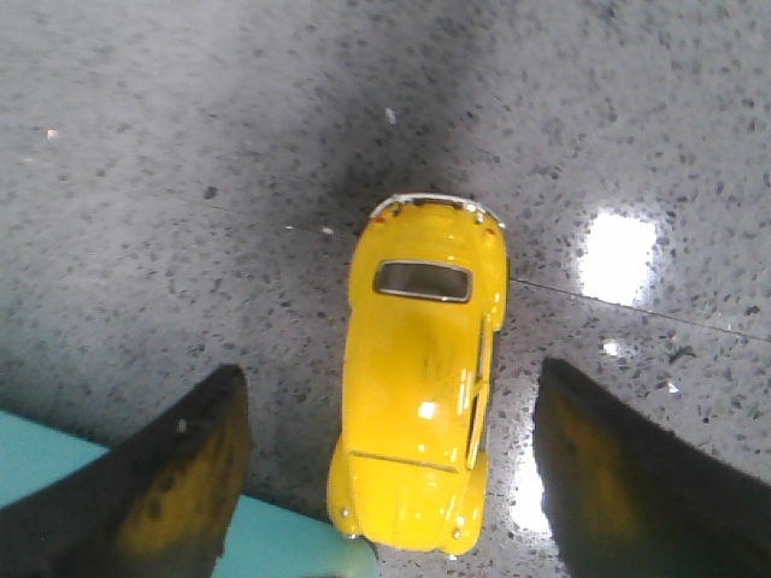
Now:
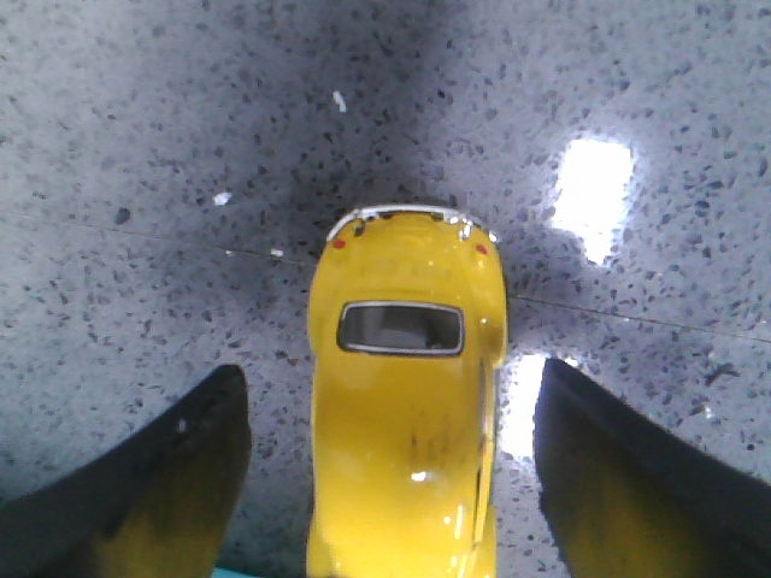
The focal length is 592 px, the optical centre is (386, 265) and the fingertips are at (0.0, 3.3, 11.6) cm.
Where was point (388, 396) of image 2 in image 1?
[409, 329]
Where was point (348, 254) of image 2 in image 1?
[386, 227]
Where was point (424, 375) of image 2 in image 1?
[438, 316]
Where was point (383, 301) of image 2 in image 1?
[412, 260]
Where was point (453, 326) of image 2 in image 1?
[464, 282]
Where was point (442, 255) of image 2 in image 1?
[460, 232]
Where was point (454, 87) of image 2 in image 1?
[481, 110]
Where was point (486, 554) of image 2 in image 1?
[475, 490]
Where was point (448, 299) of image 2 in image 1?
[462, 262]
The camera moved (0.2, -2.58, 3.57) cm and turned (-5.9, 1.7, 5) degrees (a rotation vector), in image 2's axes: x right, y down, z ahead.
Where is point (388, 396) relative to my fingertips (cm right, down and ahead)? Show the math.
Match in image 1: (409, 329)
Lens distortion: small
Corrected for the turn = (409, 329) rotated by (5.9, -1.7, -5) degrees = (394, 266)
Parallax in y = 266 − 396 = -130 px
Pixels from centre = 266 − 265 = 1 px
Depth = (focal length × move down − pixels from centre × move ahead) ÷ parallax = (592 × (-2.58) − 1 × 3.57) ÷ (-130) = (-1527.36 − 3.57) ÷ (-130) = -1530.93 ÷ (-130) = 11.8 cm
Right of the camera = (x − centre x) × depth ÷ focal length = (388 − 386) × 11.8 ÷ 592 = 0.0 cm
Down from the camera = (y − centre y) × depth ÷ focal length = (396 − 265) × 11.8 ÷ 592 = 2.6 cm
Offset = (right, down, depth) − fingertips = (0.0, 2.6, 11.8) − (0.0, 3.3, 11.6) = (0.0, -0.7, 0.2) cm
Between the fingers? yes
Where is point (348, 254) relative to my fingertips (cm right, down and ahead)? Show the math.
Match in image 1: (386, 227)
Lens distortion: small
Corrected for the turn = (386, 227) rotated by (5.9, -1.7, -5) degrees = (362, 166)
Parallax in y = 166 − 254 = -88 px
Pixels from centre = 166 − 265 = -99 px
Depth = (focal length × move down − pixels from centre × move ahead) ÷ parallax = (592 × (-2.58) − (-99) × 3.57) ÷ (-88) = (-1527.36 − (-353.43)) ÷ (-88) = -1173.93 ÷ (-88) = 13.3 cm
Right of the camera = (x − centre x) × depth ÷ focal length = (348 − 386) × 13.3 ÷ 592 = -0.9 cm
Down from the camera = (y − centre y) × depth ÷ focal length = (254 − 265) × 13.3 ÷ 592 = -0.2 cm
Offset = (right, down, depth) − fingertips = (-0.9, -0.2, 13.3) − (0.0, 3.3, 11.6) = (-0.9, -3.5, 1.7) cm
Between the fingers? no
